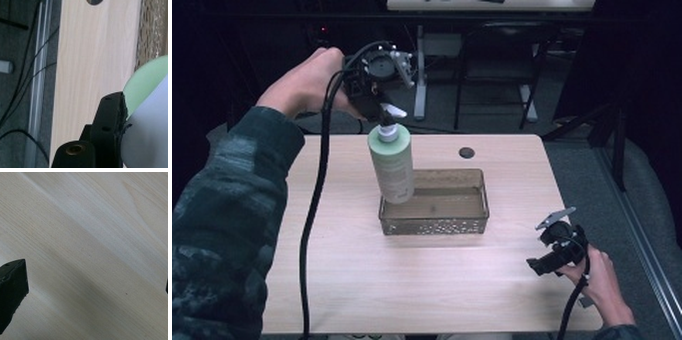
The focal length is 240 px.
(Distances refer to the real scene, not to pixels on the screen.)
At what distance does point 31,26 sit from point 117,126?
1461 millimetres

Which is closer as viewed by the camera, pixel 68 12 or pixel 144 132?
pixel 144 132

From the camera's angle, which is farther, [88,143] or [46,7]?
[46,7]

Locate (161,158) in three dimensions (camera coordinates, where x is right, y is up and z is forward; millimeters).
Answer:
(30, -29, 88)

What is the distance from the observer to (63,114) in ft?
1.863

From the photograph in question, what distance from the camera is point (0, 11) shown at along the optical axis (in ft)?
5.252

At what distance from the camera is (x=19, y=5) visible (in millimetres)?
1521

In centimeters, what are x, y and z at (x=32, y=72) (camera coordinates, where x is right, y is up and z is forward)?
(-28.5, 6.0, 147.3)

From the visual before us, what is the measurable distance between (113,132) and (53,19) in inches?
54.17

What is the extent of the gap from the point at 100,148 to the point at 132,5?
447 millimetres

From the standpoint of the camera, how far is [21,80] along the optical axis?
1518 mm

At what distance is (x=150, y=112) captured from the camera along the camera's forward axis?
9.2cm

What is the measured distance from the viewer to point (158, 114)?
90mm

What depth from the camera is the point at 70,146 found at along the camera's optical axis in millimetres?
75

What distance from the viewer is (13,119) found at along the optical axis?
1556 millimetres

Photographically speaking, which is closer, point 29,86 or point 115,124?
point 115,124

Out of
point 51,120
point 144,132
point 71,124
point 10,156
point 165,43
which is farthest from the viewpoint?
point 10,156

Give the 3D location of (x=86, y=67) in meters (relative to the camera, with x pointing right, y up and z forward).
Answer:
(0.007, 0.035, 0.534)

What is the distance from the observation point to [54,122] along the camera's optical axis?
581 mm

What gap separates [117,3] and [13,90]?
1180 millimetres

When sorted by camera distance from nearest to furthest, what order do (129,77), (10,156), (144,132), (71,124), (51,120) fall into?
(144,132)
(129,77)
(71,124)
(51,120)
(10,156)

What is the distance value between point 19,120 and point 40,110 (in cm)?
17.3
